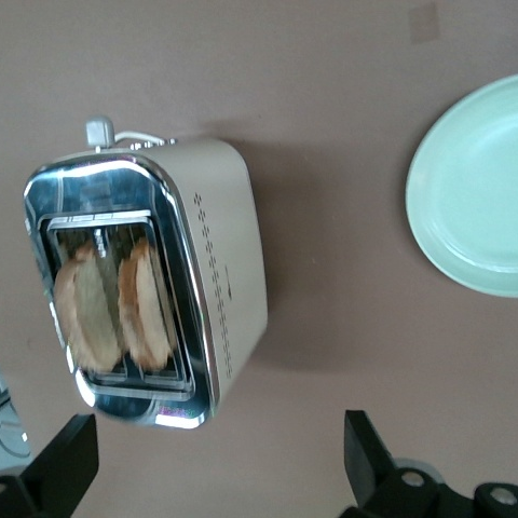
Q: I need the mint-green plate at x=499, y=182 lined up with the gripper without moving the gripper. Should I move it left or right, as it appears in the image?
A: left
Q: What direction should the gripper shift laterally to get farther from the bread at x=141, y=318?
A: right
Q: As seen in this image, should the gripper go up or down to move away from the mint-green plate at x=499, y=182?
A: down
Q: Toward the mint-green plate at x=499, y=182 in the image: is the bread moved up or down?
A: up
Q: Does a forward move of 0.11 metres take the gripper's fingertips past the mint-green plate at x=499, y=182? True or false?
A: false
